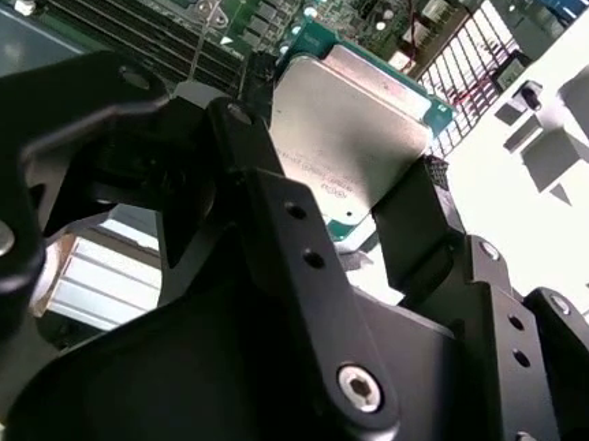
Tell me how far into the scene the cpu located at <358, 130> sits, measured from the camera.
15.2 centimetres
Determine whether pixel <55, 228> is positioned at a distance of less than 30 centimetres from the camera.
yes
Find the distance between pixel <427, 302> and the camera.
12.2 centimetres
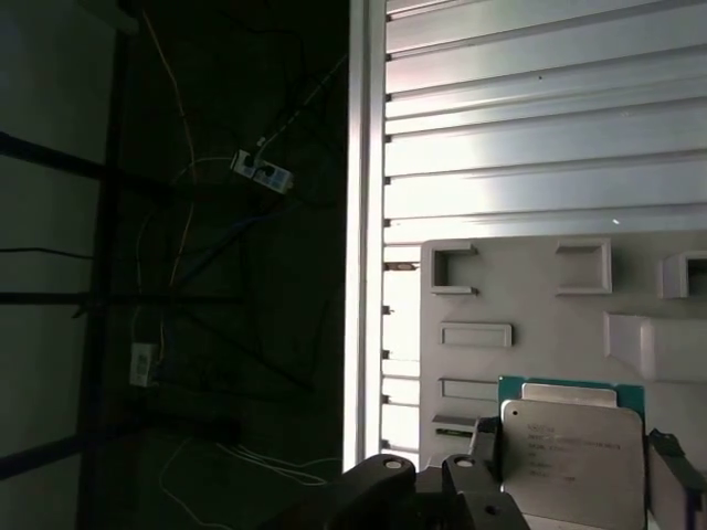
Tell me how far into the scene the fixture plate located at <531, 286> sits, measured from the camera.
33.3 centimetres
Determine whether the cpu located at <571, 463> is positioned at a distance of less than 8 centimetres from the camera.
no
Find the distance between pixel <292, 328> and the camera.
129.2 centimetres
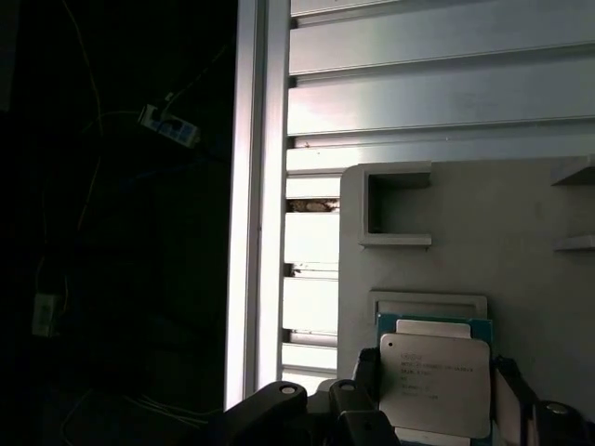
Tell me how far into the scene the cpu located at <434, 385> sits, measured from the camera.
14.5 centimetres
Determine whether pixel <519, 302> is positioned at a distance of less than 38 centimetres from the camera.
yes
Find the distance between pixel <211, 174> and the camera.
104.4 centimetres
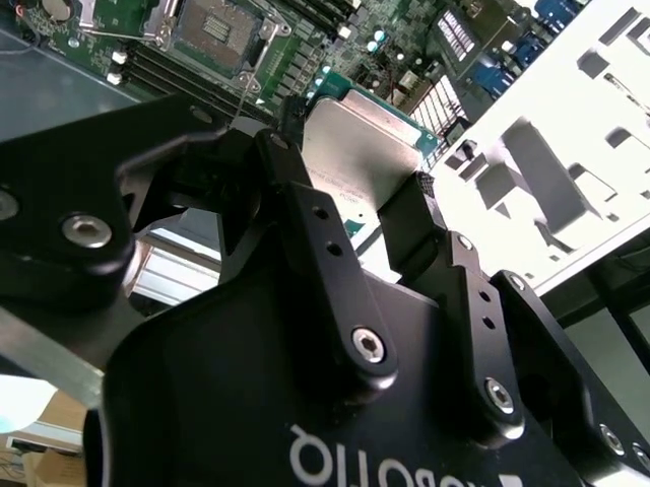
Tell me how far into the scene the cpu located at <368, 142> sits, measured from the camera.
14.8 centimetres
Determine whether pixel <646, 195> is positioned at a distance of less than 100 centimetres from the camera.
yes
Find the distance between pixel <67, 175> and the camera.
7.0 centimetres
